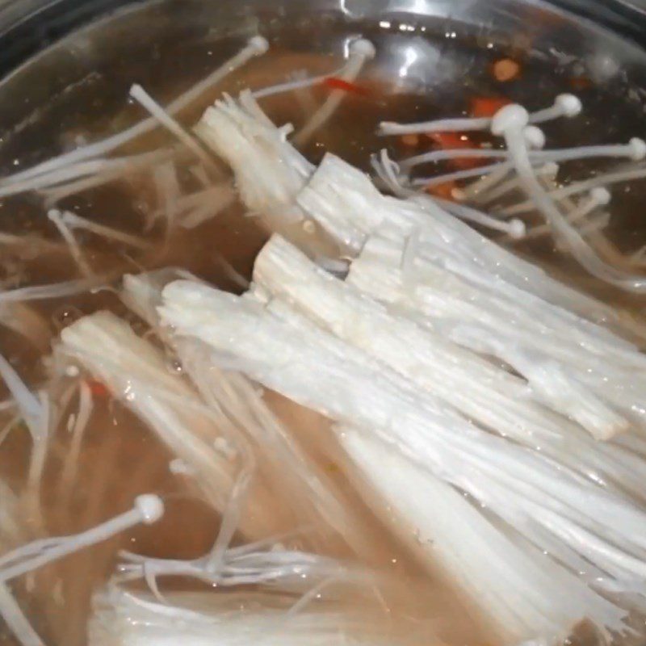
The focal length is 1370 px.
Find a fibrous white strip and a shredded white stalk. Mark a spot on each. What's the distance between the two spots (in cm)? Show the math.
Fibrous white strip: pixel (389, 411), depth ≈ 28.1 cm
Shredded white stalk: pixel (251, 421), depth ≈ 28.9 cm
Difference across the image ≈ 2.9 cm
Depth difference = 28.9 − 28.1 = 0.8 cm
Distance = √(difference across the image² + depth difference²) = √(2.9² + 0.8²) = 3.0 cm
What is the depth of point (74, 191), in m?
0.32
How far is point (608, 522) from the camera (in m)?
0.28
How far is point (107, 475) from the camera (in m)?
0.28
